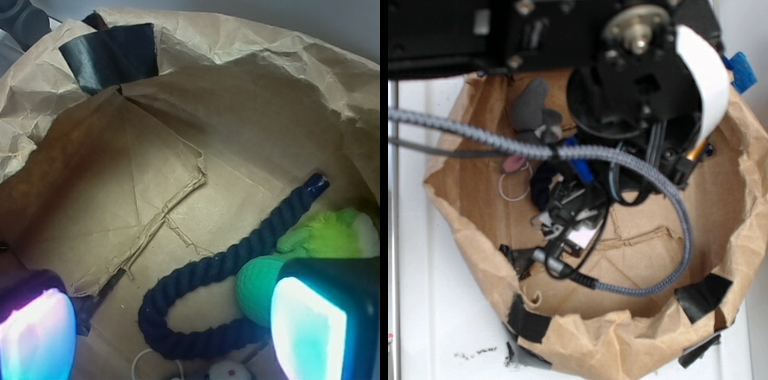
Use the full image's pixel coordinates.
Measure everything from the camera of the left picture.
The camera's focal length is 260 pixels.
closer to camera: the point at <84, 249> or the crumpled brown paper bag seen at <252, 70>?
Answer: crumpled brown paper bag seen at <252, 70>
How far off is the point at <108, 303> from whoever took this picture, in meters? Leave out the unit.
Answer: 0.178
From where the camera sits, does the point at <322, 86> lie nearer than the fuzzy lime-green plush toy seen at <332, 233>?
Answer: Yes.
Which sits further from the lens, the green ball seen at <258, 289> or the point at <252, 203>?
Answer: point at <252, 203>
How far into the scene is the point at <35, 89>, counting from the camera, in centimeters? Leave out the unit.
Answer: 9.9
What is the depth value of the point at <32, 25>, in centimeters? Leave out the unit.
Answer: 22.1
